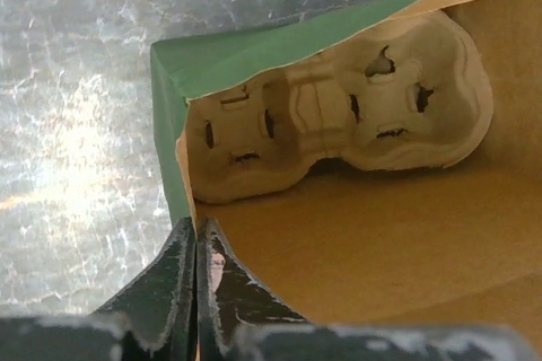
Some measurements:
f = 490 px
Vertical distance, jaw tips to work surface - 0.24 meters
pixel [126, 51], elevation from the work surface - 0.00 meters
